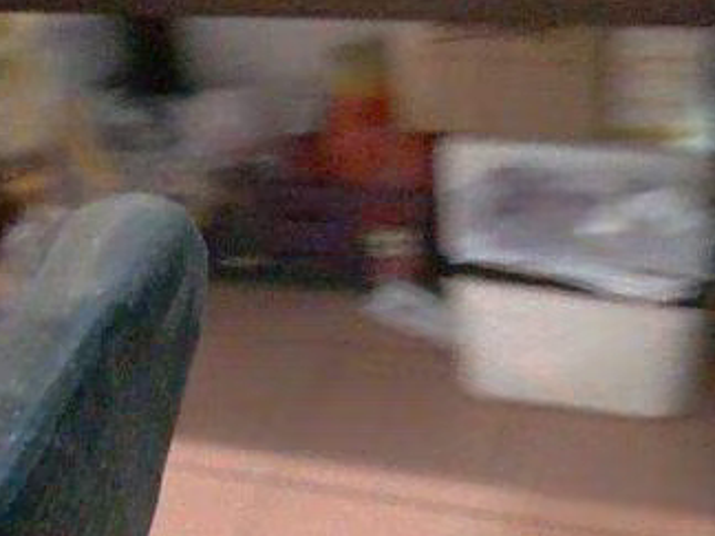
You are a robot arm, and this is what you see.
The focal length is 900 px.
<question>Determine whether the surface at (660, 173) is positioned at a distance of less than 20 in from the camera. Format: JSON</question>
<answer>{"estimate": false}</answer>
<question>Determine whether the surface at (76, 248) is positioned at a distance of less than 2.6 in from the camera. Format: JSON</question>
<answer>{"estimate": false}</answer>
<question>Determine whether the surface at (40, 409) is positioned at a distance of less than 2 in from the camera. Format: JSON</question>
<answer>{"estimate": false}</answer>
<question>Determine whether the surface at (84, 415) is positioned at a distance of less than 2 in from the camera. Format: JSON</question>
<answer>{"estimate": false}</answer>
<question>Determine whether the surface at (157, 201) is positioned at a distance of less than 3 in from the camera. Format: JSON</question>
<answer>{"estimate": false}</answer>
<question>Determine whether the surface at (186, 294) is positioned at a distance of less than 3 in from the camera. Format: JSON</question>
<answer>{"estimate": false}</answer>
